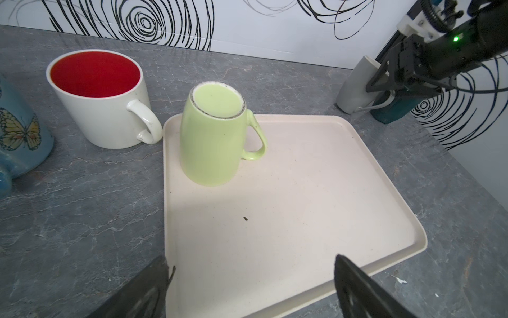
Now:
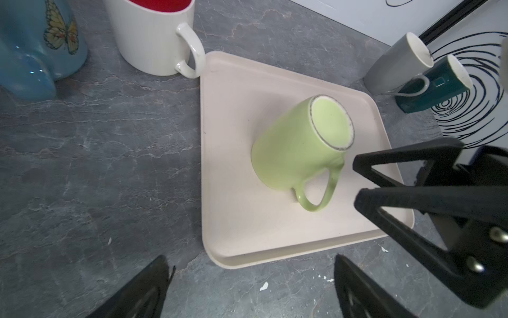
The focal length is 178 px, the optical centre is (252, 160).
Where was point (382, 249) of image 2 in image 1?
[399, 280]
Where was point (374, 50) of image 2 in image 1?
[339, 77]
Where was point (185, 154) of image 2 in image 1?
[150, 220]
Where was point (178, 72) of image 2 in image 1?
[141, 141]
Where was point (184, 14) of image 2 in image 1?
[132, 93]
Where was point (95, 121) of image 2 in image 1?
[55, 206]
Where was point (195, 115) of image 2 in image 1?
[160, 177]
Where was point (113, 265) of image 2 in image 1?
out of view
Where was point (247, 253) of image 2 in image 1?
out of view
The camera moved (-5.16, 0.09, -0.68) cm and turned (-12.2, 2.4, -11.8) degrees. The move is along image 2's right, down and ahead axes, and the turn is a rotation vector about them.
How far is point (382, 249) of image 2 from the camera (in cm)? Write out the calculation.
Same point in image 1: (399, 280)
Lens distortion: small, but non-square pixels can throw off triangulation
Depth by eye ≈ 29.0 cm
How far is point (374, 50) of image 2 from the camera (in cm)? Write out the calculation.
Same point in image 1: (339, 77)
Lens distortion: small, but non-square pixels can throw off triangulation
Depth by eye ≈ 51.9 cm
